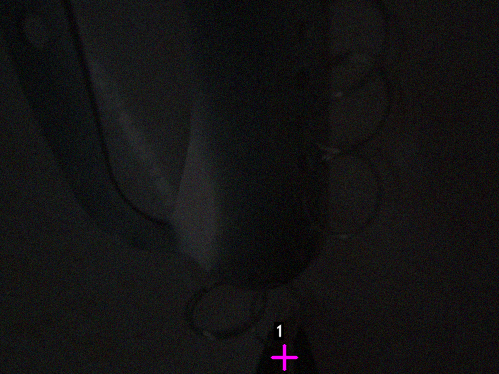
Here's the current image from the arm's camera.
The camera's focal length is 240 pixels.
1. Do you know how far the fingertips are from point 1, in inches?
0.6 inches.
